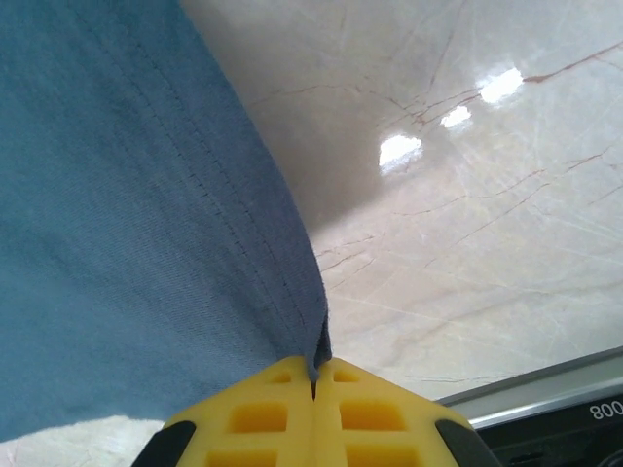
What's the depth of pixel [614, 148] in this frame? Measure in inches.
3.8 inches

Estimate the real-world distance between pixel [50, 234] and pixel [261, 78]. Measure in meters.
0.091 meters

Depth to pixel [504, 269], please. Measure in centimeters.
12.4 centimeters

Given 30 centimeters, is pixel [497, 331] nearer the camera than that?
yes

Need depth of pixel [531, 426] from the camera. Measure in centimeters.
17.4 centimeters

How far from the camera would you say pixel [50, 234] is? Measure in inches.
5.0 inches

